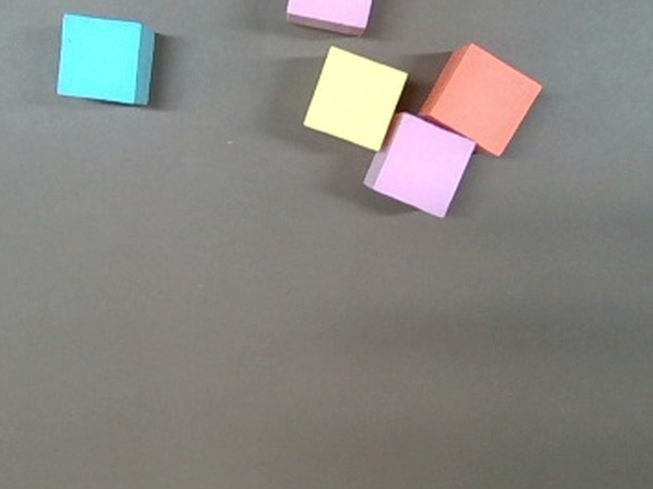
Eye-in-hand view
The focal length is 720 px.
Once the image is turned upside down by a half-turn rotation, is the blue block at (x=105, y=56) on the left or right of the orange block at (x=482, y=98)? Answer: right
Starting at the orange block at (x=482, y=98) and applying the offset to the yellow foam cube at (x=359, y=89) twice, on which side of the yellow foam cube at (x=359, y=89) do you land, left or right? Answer: left
Copying the photo's arrangement of the yellow foam cube at (x=359, y=89) and the blue block at (x=105, y=56) onto a shelf, which side would the blue block at (x=105, y=56) occupy, left or right? Answer: left
